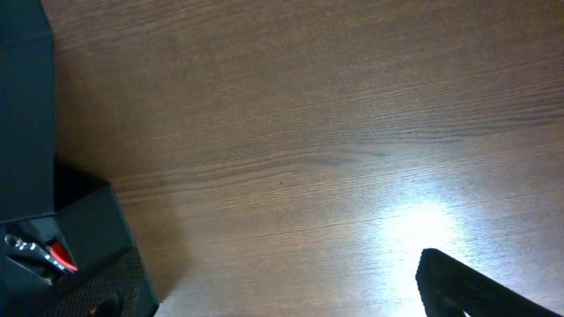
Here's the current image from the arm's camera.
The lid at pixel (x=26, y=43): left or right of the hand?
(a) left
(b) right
(a) left
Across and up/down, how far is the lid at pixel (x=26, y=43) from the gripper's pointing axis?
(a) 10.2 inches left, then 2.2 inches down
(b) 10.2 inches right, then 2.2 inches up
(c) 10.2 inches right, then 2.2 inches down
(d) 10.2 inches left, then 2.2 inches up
(d) 10.2 inches left, then 2.2 inches up
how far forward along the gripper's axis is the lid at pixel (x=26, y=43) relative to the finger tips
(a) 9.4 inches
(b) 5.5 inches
(a) 9.4 inches
